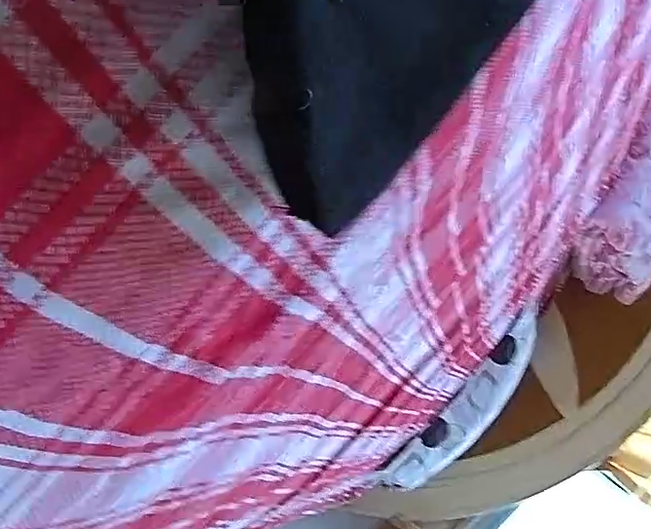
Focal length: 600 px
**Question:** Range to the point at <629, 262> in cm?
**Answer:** 135.2

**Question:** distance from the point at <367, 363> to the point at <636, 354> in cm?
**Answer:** 143.5

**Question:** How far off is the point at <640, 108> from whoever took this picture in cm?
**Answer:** 104.5

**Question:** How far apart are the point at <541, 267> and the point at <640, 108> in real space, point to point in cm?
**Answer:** 37.8

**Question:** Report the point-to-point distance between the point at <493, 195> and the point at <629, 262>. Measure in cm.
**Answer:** 104.4

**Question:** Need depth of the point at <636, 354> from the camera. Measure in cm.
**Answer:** 165.4

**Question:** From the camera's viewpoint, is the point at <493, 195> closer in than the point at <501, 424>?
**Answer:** Yes

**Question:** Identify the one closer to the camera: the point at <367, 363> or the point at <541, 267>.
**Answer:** point at <367, 363>

